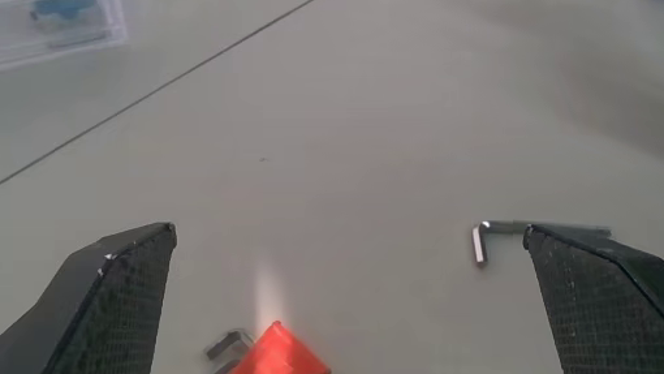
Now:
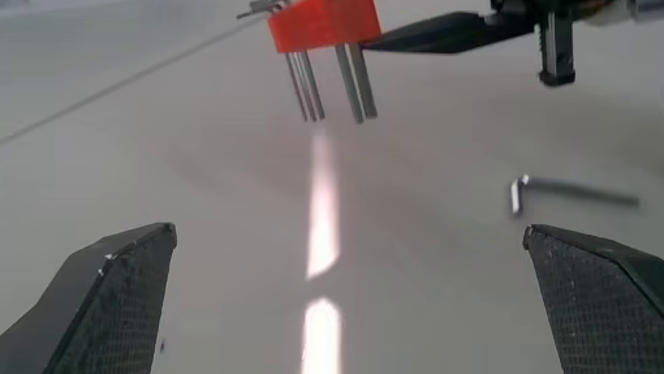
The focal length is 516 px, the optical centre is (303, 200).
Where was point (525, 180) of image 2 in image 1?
[486, 225]
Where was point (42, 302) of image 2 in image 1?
on the gripper
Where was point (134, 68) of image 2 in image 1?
[60, 135]
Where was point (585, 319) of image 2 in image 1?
on the gripper
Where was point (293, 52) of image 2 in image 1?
moved
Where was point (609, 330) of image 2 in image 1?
on the gripper
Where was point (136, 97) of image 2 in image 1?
[62, 168]
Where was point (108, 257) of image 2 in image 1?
on the gripper
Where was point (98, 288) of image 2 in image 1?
on the gripper
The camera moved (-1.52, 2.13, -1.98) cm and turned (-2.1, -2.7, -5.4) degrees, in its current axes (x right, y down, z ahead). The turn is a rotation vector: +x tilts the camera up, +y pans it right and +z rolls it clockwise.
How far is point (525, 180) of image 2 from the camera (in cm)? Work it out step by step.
In image 1: (486, 225)
Lens distortion: small
Corrected for the turn = (486, 225) rotated by (2.1, 2.7, 5.4) degrees = (511, 225)
Disparity in y = 225 - 180 = 45 px
Pixels from centre = 225 - 200 = 25 px
Depth = (focal length · move down - pixels from centre · move ahead) / disparity = (516 · 2.13 - 25 · (-1.98)) / 45 = (1099.08 - (-49.5)) / 45 = 1148.58 / 45 = 25.5 cm
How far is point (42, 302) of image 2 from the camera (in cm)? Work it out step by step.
In image 1: it moves with the camera, so can't triangulate
Depth ≈ 6.6 cm
